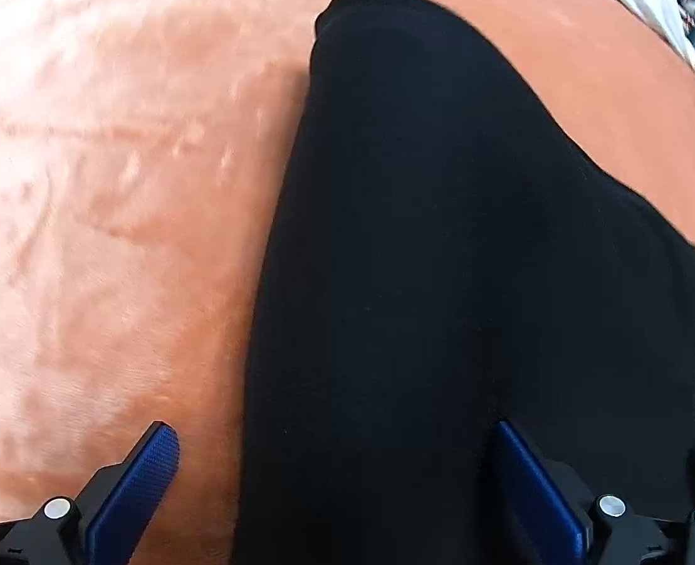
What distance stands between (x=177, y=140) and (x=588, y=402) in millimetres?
199

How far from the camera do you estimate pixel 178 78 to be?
15.5cm

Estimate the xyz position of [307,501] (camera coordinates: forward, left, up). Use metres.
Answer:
(0.091, 0.010, -0.058)

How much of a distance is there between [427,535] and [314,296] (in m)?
0.078

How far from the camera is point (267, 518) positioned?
0.092 metres

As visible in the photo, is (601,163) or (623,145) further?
(623,145)

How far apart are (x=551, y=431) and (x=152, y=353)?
0.466ft

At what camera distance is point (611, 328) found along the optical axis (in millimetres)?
145

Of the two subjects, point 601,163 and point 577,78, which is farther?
point 577,78

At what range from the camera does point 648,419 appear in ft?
0.453

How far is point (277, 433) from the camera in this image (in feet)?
0.329

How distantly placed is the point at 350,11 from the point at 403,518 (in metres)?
0.197

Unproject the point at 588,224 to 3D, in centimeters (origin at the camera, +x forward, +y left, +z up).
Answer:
(15.7, -11.4, 3.0)

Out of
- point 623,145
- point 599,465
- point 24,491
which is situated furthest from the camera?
point 623,145

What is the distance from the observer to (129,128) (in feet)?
0.453

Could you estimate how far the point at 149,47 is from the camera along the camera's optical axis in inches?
6.25

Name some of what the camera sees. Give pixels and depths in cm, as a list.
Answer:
- orange velvet bed cover (49, 178): 12.0 cm
- black pants (431, 297): 11.4 cm

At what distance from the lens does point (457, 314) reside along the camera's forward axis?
116 millimetres
